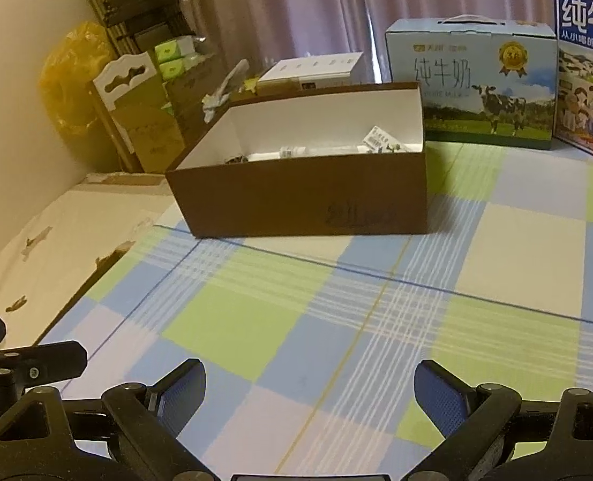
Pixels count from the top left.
What depth does the camera see pixel 245,386 at (m)? A rough figure will do. Leave out the unit.
0.4
Next, the distance between pixel 29,229 and pixel 188,126. (in m) A rough figure will do. Leave out the unit.
0.9
Do you think pixel 73,149 or pixel 188,126 is closer to the camera?
pixel 188,126
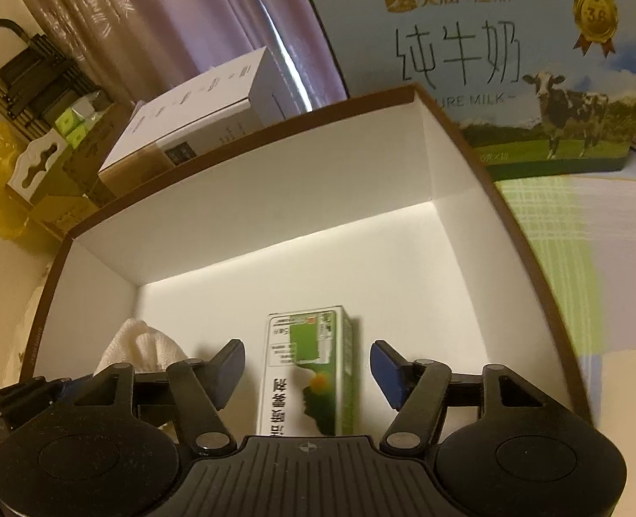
What depth does the camera see pixel 244,407 at (m)? A rough figure will do. Leave out the unit.
0.2
Next, the distance between pixel 117,32 and pixel 353,13. (in m) A rough figure will do. Leave out the unit.
1.4
Do you think pixel 117,32 or pixel 295,208 is closer to the camera?
pixel 295,208
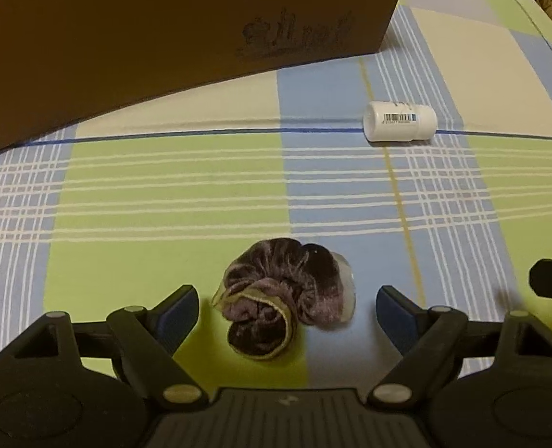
What depth does the camera see pixel 136,49 at (m)? A rough figure will do. Leave out the unit.
0.2
Next, the distance between pixel 521,108 and pixel 268,289. (in m) A rough figure will do. Leave out the unit.
0.3
Do you think pixel 122,225 or pixel 521,108 is closer to the camera?
pixel 122,225
